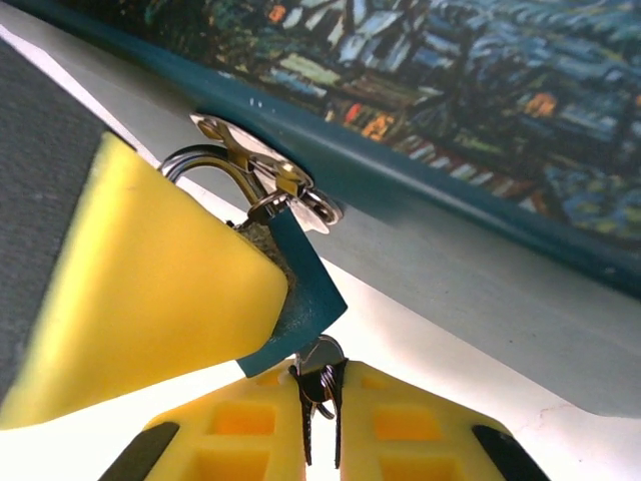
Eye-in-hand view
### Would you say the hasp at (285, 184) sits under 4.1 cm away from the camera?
No.

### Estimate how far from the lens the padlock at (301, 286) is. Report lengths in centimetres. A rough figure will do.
About 8 cm.

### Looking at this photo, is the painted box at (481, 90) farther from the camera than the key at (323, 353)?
No.

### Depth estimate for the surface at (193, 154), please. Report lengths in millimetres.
Around 79 mm.

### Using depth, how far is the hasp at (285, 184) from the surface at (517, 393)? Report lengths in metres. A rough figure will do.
They're about 0.12 m apart.

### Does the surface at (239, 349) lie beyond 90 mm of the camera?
No.

